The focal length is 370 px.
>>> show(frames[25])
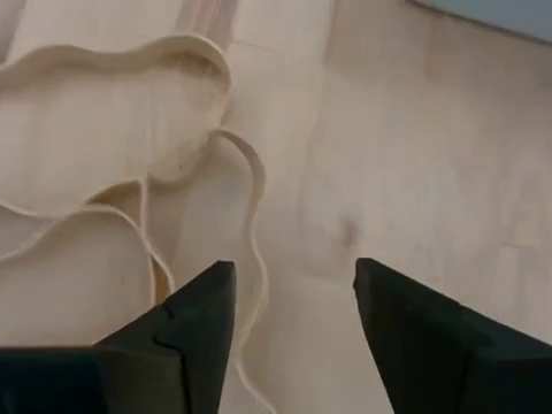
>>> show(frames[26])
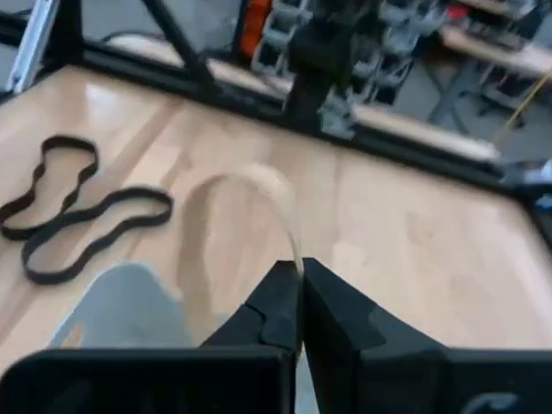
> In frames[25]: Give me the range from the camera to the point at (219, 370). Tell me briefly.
Roughly 82 millimetres.
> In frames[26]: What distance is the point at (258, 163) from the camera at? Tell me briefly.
Roughly 472 millimetres from the viewpoint.
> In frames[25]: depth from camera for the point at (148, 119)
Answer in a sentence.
It's roughly 165 millimetres from the lens.
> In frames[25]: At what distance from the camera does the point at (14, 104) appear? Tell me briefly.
Somewhere near 159 millimetres.
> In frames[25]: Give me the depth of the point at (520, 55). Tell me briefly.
188 millimetres or so.
